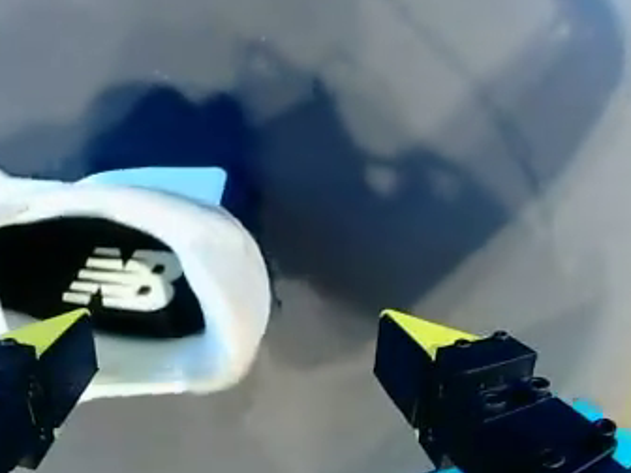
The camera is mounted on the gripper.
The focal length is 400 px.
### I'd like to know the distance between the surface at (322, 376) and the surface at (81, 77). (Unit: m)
0.241 meters.

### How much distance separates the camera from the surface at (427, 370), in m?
0.091 meters.

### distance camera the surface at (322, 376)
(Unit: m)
0.263 meters.

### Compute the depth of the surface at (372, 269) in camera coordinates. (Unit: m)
0.257 meters.

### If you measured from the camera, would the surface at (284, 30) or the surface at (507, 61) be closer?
The surface at (284, 30).

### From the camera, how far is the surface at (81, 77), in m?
0.176 meters.

